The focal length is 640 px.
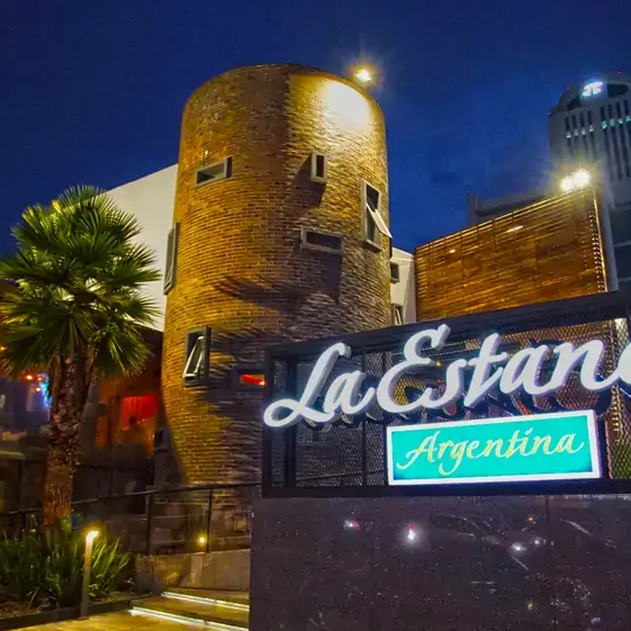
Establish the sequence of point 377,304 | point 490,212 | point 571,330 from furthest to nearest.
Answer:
point 490,212
point 377,304
point 571,330

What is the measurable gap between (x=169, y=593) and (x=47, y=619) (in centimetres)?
213

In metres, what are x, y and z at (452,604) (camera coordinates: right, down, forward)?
(0.92, 1.93, 4.16)

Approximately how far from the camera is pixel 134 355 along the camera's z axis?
11.4 meters

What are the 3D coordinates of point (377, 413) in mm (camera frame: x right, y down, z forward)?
(502, 793, 5111)

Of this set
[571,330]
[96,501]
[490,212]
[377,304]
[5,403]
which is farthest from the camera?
[490,212]

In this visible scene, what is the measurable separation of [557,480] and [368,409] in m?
1.54

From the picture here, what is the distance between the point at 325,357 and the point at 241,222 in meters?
9.92

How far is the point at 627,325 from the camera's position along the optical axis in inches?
166

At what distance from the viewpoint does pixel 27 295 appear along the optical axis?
10822 millimetres

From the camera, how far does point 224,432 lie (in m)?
13.3

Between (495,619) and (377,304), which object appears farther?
(377,304)

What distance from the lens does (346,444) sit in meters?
5.89

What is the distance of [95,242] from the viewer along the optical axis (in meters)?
10.9

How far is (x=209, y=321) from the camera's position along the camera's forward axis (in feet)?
46.4

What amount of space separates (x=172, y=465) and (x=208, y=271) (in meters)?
4.40

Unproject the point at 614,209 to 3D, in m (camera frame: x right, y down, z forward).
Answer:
(36.62, -12.93, 77.60)

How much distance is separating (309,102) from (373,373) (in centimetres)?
1184

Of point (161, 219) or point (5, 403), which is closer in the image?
point (5, 403)

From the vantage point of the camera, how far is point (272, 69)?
15694 mm

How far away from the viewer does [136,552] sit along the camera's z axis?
37.4 feet

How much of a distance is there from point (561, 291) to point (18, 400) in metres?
13.3

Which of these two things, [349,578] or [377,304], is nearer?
[349,578]
